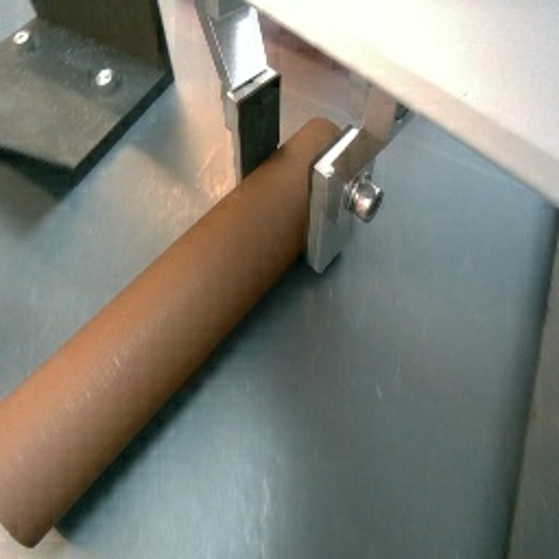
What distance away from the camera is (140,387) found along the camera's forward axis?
0.341 ft

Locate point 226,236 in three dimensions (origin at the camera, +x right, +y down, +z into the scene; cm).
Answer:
(-1.7, -1.1, 12.0)

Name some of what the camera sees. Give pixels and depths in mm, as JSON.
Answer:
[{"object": "slim brown matte oval rod", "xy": [175, 361], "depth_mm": 109}]

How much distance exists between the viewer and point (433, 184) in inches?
6.43

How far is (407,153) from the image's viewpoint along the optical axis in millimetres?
173

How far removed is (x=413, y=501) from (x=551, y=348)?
62 millimetres

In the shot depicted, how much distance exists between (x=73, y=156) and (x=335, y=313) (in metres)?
0.14

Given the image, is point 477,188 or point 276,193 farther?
point 477,188

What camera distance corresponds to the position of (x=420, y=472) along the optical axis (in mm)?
109

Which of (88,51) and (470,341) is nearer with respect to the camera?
(470,341)

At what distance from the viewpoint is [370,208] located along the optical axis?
11.4cm

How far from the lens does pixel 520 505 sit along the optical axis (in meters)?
0.10

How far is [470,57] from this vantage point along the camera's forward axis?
55 millimetres

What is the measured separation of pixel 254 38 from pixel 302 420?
10.5 centimetres

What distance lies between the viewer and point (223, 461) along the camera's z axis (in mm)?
114

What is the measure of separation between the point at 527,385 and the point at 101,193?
193mm

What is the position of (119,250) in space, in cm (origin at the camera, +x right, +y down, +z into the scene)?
(-7.0, -1.0, 15.4)

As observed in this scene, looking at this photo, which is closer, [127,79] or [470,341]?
[470,341]
